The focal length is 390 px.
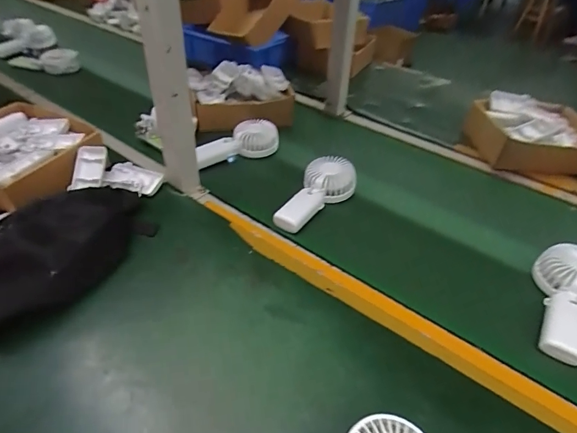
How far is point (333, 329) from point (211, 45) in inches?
34.40

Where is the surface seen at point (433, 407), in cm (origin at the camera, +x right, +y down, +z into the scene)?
(15.3, 20.2, 40.6)

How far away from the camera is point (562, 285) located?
0.505 meters

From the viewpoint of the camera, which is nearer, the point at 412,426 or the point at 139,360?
the point at 412,426

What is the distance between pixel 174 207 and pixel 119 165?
133 mm

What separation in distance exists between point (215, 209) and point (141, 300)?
0.642ft

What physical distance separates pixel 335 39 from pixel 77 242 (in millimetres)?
595

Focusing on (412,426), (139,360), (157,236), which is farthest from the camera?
(157,236)

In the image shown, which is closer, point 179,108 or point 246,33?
point 179,108

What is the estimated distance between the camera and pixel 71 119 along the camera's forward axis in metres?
0.676

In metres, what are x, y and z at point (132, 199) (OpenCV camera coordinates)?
(-0.239, -0.025, 0.597)

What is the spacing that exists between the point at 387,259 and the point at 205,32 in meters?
0.788

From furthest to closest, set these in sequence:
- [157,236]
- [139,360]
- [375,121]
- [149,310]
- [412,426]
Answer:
1. [375,121]
2. [157,236]
3. [149,310]
4. [139,360]
5. [412,426]

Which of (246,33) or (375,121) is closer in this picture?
(375,121)

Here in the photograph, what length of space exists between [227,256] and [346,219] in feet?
0.687

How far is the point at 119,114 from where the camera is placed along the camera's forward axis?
988 millimetres

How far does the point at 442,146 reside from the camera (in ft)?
2.660

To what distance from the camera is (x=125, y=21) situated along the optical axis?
4.498 ft

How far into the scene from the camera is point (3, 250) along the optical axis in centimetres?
46.2

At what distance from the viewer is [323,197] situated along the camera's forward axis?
64.9cm

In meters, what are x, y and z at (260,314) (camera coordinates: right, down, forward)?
(-0.034, 0.119, 0.469)

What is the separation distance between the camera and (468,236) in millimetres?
752

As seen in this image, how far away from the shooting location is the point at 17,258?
0.458 metres
